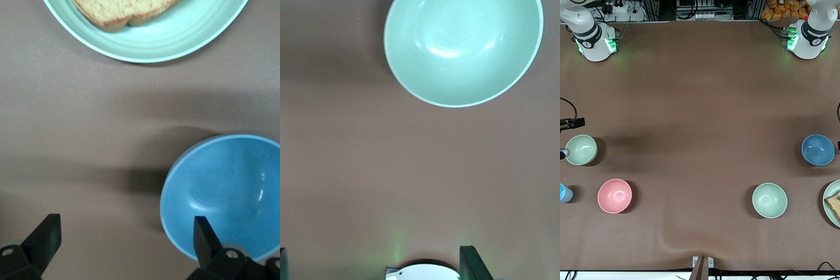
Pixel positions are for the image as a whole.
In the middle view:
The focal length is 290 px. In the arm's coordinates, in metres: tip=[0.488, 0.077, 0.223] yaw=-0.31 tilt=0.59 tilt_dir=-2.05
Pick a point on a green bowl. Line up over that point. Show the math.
Green bowl: pixel (464, 34)
Going straight down, the gripper lands at: (403, 72)
Gap right in the picture ~ 0.060 m
Gap up in the picture ~ 0.048 m
Picture right, in the arm's axes = (cos(yaw), sin(yaw)) = (cos(-0.31), sin(-0.31)) = (0.952, -0.305)
Picture up, in the arm's axes = (-sin(yaw), cos(yaw)) = (0.305, 0.952)
Move = gap right * picture right + gap up * picture up = 0.060 * (0.952, -0.305) + 0.048 * (0.305, 0.952) = (0.072, 0.027) m
Target = tip + move = (0.488, 0.077) + (0.072, 0.027) = (0.560, 0.104) m
Length of the move = sqrt(0.072**2 + 0.027**2) = 0.077 m
Lined up before moving (within 0.02 m)? 0.077 >= 0.02, so no
